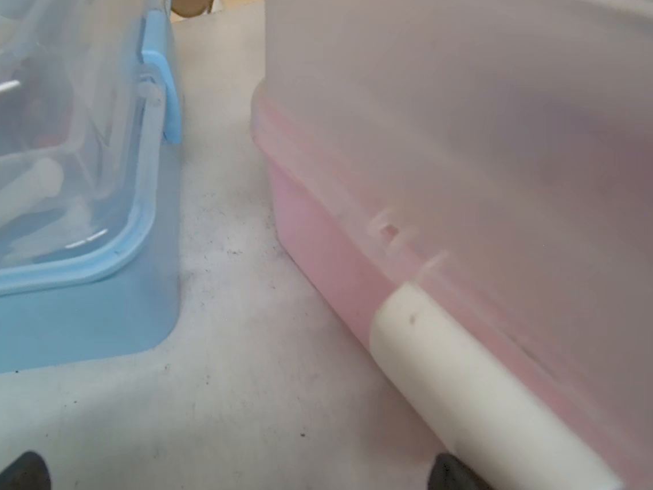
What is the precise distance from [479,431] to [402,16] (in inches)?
3.38

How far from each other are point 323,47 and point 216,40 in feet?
0.999

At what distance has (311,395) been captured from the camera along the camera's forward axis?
0.536ft

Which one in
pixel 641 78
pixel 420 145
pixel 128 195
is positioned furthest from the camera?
pixel 128 195

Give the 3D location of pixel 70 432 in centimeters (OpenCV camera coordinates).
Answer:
(-10.8, 7.5, 14.3)

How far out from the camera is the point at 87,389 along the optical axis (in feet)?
0.505

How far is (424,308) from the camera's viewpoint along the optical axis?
102mm

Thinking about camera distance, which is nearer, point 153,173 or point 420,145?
point 420,145

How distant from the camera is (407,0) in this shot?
9.2 centimetres

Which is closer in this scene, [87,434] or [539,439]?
[539,439]

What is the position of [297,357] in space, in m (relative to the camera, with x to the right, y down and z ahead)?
(-0.014, 0.048, 0.173)

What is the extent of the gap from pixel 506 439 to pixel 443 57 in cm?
7.5

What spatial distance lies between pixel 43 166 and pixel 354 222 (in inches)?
3.81

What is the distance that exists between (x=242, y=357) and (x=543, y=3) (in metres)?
0.148

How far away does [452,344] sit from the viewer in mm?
96

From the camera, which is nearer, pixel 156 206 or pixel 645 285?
pixel 645 285

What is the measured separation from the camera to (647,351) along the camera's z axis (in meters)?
0.082

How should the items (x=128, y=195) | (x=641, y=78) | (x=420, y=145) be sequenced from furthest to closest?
1. (x=128, y=195)
2. (x=420, y=145)
3. (x=641, y=78)

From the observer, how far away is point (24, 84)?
0.104 meters

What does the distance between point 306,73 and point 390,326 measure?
79 mm

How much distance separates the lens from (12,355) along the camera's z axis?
0.470 feet

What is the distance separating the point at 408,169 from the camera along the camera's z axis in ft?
0.355

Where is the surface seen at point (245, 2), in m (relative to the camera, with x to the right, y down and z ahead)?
(-0.099, -0.273, 0.457)
